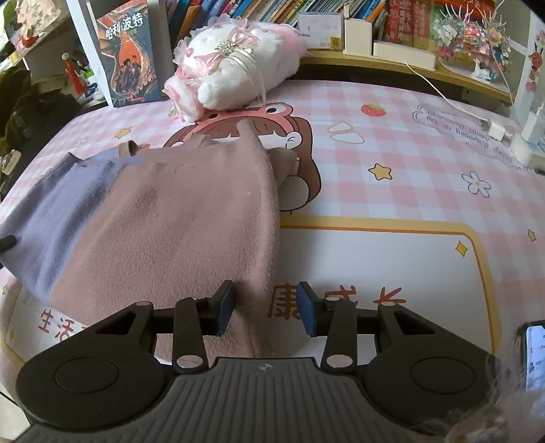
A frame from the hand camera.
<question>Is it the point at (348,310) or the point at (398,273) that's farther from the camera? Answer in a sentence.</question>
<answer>That would be the point at (398,273).</answer>
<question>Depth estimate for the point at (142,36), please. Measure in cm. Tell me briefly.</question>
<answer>Roughly 33.4 cm from the viewpoint.</answer>
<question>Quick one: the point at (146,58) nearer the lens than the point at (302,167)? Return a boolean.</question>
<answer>false</answer>
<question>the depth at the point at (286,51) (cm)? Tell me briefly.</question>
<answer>31.8 cm or so.</answer>
